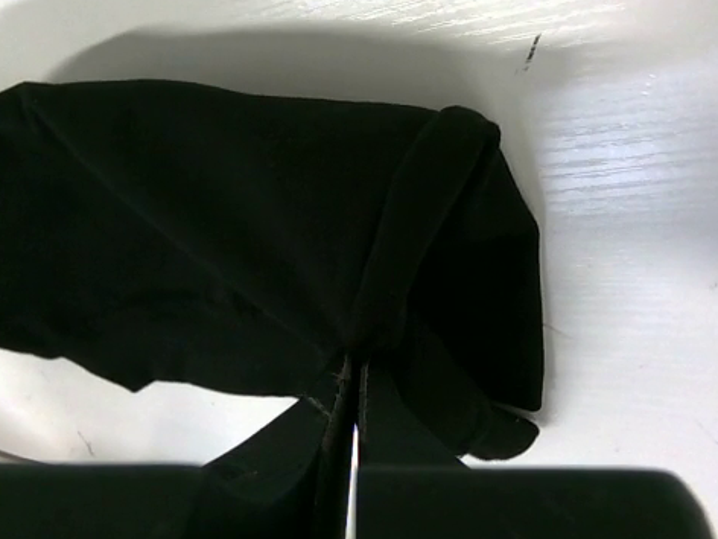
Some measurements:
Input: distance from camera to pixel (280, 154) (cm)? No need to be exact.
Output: 18 cm.
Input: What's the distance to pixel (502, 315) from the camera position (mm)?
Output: 208 mm.
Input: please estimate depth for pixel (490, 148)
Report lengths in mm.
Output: 174 mm.
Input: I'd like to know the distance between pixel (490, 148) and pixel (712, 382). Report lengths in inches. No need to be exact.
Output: 4 in.
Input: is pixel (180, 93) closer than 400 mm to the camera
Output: Yes.
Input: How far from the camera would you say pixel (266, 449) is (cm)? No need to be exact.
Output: 8 cm.
